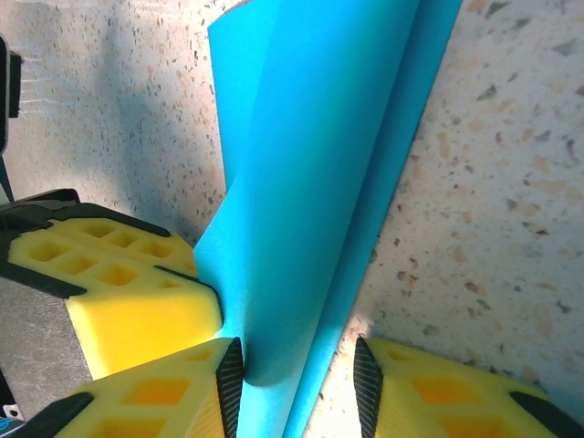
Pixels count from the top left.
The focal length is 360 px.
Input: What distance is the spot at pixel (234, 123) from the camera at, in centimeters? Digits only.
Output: 10.1
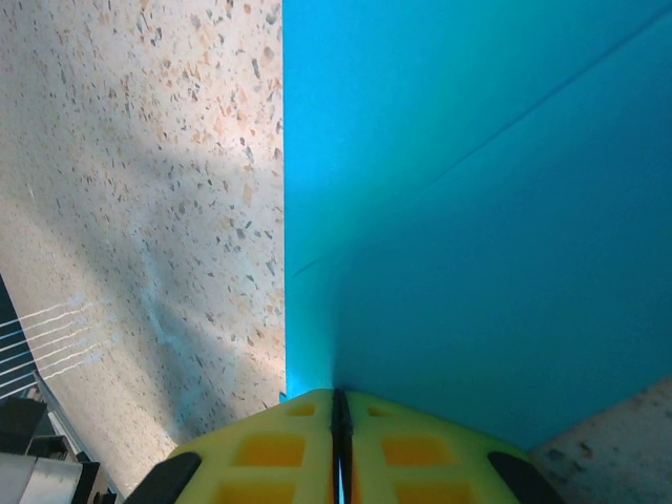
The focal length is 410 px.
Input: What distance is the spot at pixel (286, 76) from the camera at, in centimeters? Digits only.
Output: 7.4
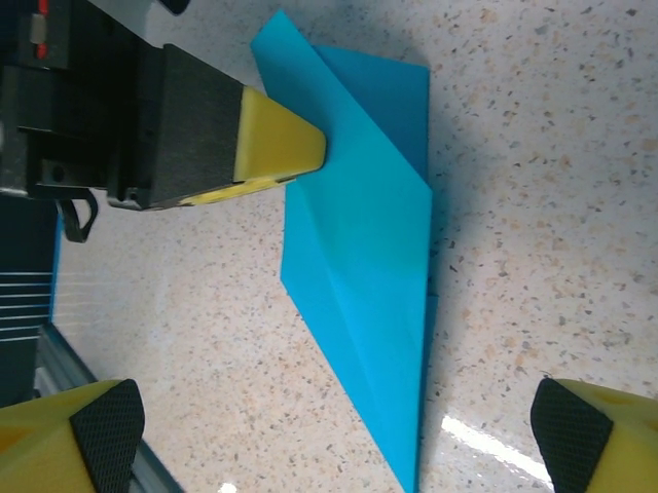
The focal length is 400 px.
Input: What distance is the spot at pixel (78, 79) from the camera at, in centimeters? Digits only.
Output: 13.2
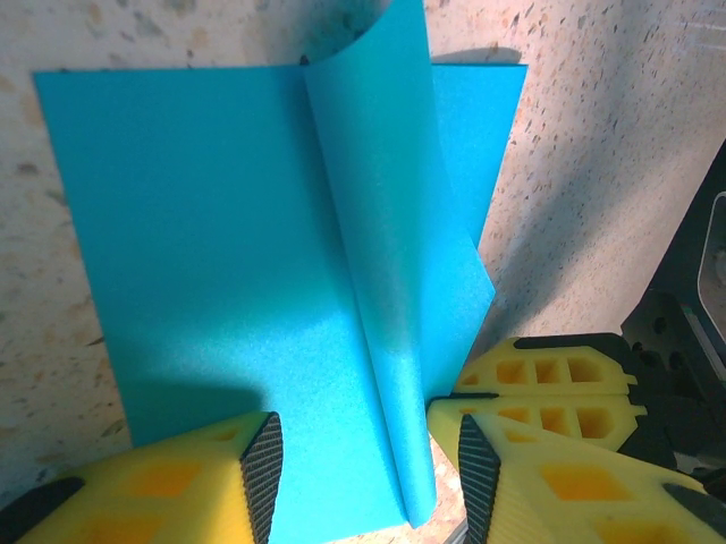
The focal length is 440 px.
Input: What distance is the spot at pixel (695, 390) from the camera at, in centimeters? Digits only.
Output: 13.8
